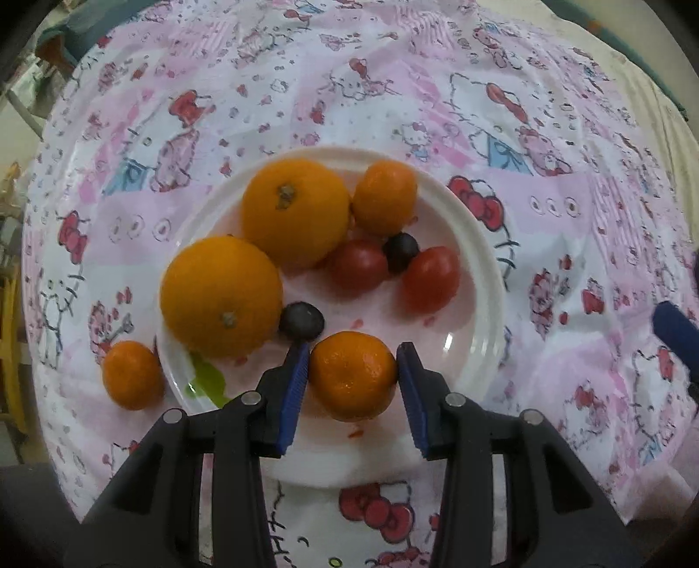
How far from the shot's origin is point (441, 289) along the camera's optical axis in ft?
0.450

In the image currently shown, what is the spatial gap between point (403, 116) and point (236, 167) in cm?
14.0

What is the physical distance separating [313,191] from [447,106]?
0.177m

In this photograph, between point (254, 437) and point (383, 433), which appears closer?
point (254, 437)

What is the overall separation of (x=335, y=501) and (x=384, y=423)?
0.064 metres

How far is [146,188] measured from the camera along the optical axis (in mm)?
157

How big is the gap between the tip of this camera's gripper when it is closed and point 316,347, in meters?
0.020

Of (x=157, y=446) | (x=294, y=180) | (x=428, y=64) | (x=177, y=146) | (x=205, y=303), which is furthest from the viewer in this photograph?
(x=428, y=64)

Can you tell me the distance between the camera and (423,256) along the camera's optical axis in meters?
0.140

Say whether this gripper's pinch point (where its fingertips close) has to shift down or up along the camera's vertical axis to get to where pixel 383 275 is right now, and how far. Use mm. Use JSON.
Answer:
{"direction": "up", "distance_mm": 38}

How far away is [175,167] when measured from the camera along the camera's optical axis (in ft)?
0.543

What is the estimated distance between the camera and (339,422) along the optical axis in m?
0.133

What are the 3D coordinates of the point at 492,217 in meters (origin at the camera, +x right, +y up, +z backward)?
(0.098, 0.044, -0.165)

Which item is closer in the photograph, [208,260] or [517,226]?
[208,260]

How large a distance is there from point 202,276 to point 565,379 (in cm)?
24.0

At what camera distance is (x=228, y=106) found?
179mm

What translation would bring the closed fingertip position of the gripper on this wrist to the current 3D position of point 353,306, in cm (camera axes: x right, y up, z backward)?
(0.2, 2.0, -2.9)

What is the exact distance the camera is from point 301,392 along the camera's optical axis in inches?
3.83

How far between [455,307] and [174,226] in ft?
0.638

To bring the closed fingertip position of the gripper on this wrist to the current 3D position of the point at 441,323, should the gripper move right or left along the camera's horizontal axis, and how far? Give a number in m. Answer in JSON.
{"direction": "right", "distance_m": 0.054}

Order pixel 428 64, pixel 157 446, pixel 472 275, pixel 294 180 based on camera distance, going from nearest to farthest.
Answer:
pixel 157 446, pixel 294 180, pixel 472 275, pixel 428 64

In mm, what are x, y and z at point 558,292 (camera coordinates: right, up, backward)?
(160, -9, -163)

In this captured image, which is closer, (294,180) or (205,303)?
(205,303)

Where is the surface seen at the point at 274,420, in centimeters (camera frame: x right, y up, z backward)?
(-2.3, -4.1, -7.0)

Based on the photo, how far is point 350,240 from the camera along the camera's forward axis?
0.150 m

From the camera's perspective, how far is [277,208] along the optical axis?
122 mm
